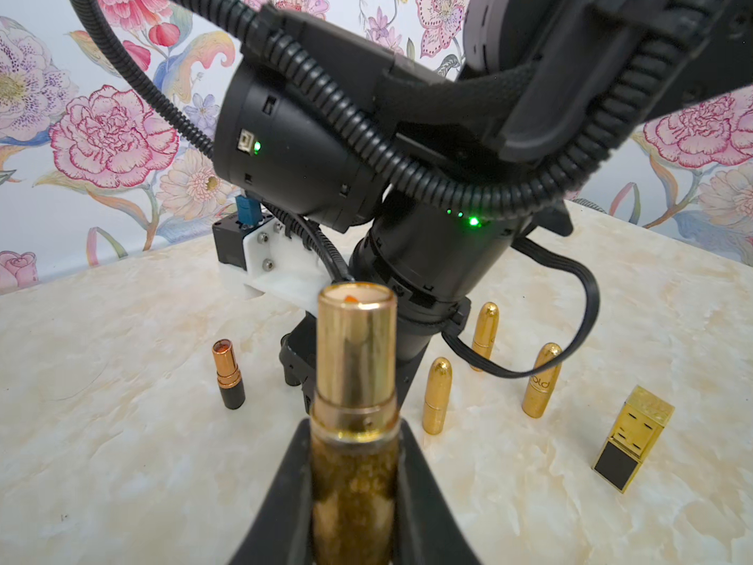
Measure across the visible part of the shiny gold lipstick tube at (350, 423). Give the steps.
Real span: about 1.8 cm
Opposite edges: (311, 423), (399, 423)
Span in the image = 399 - 311 = 88 px
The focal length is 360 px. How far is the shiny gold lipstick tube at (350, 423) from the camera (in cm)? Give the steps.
Distance = focal length * real span / span in the image = 360 * 1.8 / 88 = 7.4 cm
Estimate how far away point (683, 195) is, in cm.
61.7
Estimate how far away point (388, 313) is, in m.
0.07
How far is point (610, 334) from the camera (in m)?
0.40
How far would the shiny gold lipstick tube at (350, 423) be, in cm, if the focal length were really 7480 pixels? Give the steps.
Distance = focal length * real span / span in the image = 7480 * 1.8 / 88 = 153.0 cm
